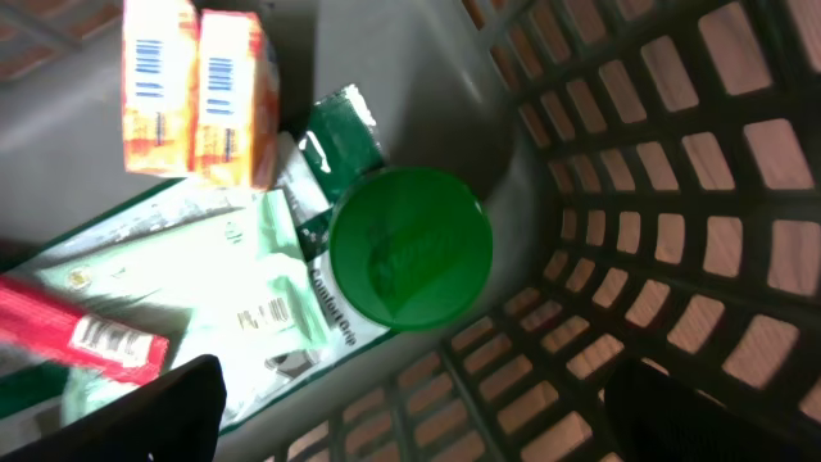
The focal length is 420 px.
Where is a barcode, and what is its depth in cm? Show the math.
Pixel: (270, 315)
Opposite edges: (240, 323), (287, 308)
Apparent size = sqrt((287 - 240)^2 + (323 - 308)^2) = 49 px
Real size: about 2.4 cm
Depth = focal length * real size / apparent size = 420 * 2.4 / 49 = 20.6 cm
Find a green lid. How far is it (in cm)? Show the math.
Pixel: (412, 236)
Opposite edges: (330, 248), (491, 248)
Apparent size = 491 - 330 = 161 px
Real size: about 6.1 cm
Depth = focal length * real size / apparent size = 420 * 6.1 / 161 = 15.9 cm
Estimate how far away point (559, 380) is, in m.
0.165
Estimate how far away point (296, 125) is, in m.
0.226
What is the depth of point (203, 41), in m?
0.170
